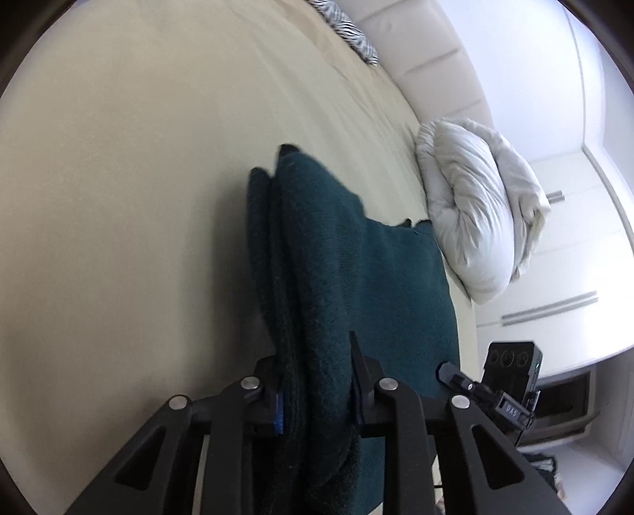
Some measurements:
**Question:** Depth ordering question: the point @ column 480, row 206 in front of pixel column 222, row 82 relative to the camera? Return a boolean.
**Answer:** False

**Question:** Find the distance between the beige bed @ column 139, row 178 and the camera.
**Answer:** About 90 millimetres.

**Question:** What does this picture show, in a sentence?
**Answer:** It shows a dark teal piece of fabric held by a black gripper above a bed in a room with white cabinets.

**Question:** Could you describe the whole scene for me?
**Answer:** A black gripper is holding a dark cloth over a bed with a beige sheet. A bundled white duvet lies at the bed's edge, near a padded headboard. White cabinets stand beyond it, and another black mechanical device is visible on the right.

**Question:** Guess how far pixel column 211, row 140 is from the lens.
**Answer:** About 128 millimetres.

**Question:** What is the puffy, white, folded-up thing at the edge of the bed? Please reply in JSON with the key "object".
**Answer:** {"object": "duvet"}

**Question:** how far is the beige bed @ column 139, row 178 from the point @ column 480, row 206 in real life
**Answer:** About 694 millimetres.

